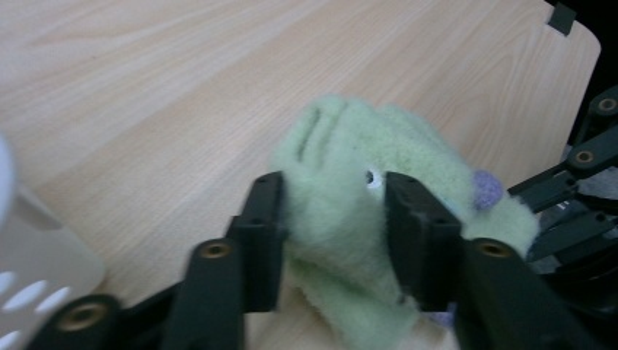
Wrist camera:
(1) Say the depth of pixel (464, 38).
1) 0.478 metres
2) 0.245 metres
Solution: 2) 0.245 metres
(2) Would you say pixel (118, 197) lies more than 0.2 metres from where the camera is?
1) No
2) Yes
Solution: 1) No
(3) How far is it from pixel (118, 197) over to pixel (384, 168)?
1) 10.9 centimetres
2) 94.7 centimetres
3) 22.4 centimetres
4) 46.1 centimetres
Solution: 1) 10.9 centimetres
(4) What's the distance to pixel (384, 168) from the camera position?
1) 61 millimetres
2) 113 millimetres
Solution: 2) 113 millimetres
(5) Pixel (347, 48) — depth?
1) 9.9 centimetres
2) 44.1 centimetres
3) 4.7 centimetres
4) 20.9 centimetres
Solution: 4) 20.9 centimetres
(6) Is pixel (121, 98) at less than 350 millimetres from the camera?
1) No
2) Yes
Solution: 2) Yes
